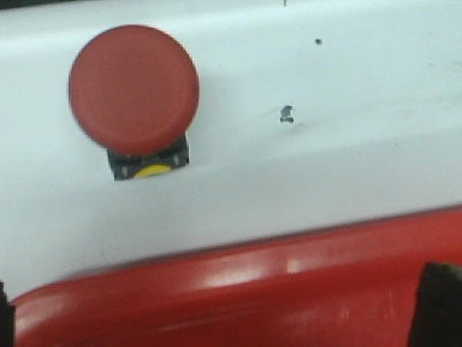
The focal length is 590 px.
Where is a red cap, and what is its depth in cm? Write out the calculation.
Location: (132, 88)
Endpoints: (133, 25), (133, 154)
Size in pixels = 154 − 25 = 129 px
True size ≈ 4.0 cm
Distance = focal length × true size ÷ size in pixels = 590 × 4.0 ÷ 129 = 18.3 cm
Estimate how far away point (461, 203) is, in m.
0.251
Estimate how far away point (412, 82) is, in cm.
26.2
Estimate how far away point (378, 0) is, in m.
0.270
